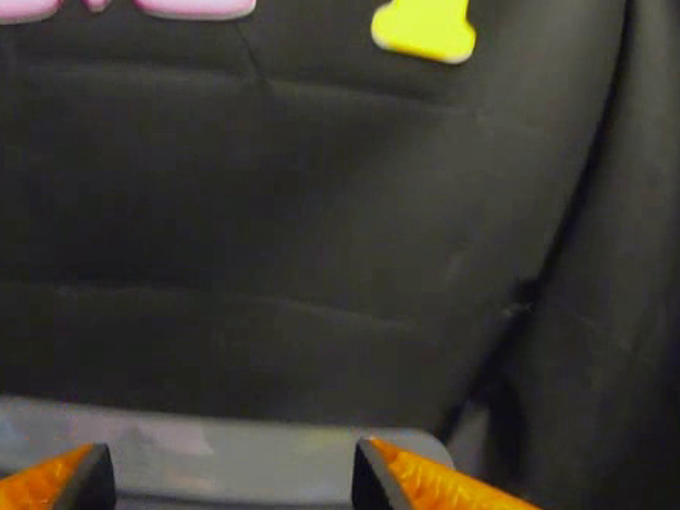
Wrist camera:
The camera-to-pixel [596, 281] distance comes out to 68.9 cm.
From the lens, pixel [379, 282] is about 67.8 cm away.
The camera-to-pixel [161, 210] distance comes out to 56.6 cm.
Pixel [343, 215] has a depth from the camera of 62.6 cm.
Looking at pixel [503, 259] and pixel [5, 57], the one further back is pixel [503, 259].
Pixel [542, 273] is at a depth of 75.8 cm.
